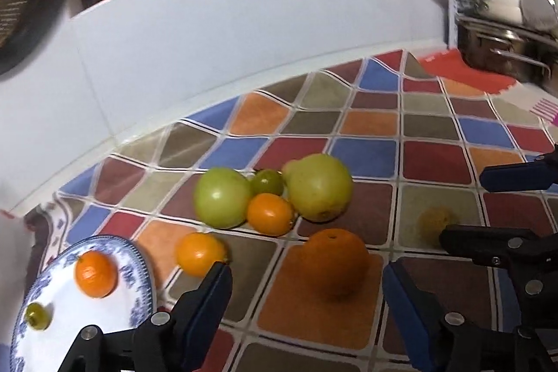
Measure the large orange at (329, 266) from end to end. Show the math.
Physical size ≈ 4.2 cm
Endpoints: (308, 288), (360, 238)
Size in pixels = √((360 - 308)² + (288 - 238)²) = 72 px
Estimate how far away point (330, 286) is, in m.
0.141
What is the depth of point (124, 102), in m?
0.282
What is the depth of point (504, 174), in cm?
13.9
